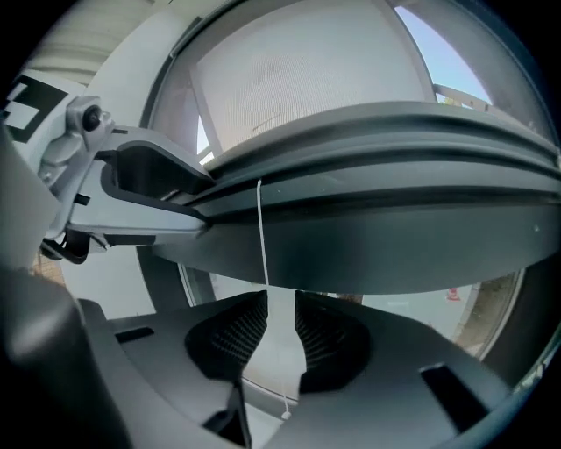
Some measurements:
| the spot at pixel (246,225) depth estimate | 11.3 cm |
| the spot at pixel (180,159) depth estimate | 9.4 cm |
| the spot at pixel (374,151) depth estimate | 6.1 cm |
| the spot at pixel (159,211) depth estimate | 6.6 cm |
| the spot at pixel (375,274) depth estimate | 8.3 cm |
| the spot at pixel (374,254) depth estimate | 8.0 cm |
